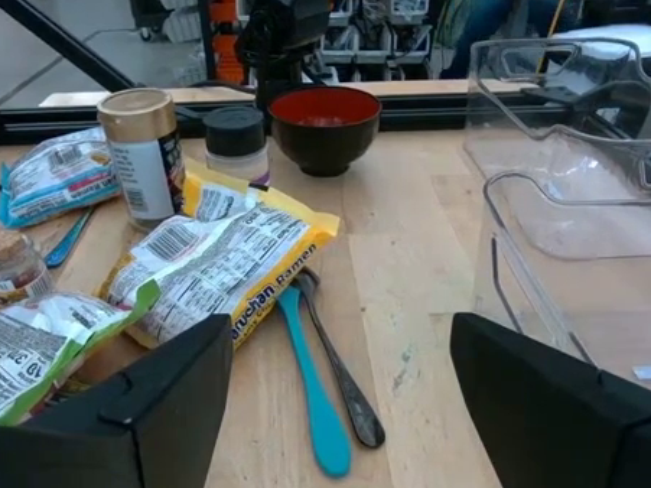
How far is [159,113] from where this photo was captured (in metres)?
0.35

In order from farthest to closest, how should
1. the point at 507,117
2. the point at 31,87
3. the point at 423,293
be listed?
the point at 31,87, the point at 507,117, the point at 423,293

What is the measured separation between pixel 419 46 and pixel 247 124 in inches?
76.95

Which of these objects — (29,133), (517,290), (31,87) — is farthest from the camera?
(31,87)

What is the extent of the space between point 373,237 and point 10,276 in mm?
277

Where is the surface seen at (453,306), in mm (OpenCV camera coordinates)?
(91, 45, 340)

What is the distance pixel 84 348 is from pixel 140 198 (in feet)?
0.65

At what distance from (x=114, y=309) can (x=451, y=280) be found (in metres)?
0.24

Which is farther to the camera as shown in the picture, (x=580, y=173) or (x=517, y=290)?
(x=580, y=173)

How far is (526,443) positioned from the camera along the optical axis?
0.08 metres

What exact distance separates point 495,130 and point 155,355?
0.44 m

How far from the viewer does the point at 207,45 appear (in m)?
2.44

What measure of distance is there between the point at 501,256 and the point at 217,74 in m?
2.57

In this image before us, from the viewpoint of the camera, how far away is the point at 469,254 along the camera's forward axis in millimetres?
389

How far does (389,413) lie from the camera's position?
0.27 meters

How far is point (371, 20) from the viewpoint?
7.011 feet

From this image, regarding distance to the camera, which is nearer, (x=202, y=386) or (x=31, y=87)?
(x=202, y=386)

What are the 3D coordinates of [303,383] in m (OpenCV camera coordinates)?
(-0.014, 0.085, 0.284)

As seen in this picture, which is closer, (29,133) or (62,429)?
(62,429)

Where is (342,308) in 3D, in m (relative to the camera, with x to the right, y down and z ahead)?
(0.012, 0.046, 0.337)

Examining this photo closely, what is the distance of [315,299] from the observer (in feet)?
1.13

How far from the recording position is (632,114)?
20.29 inches

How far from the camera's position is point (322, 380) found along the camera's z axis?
11.22 inches
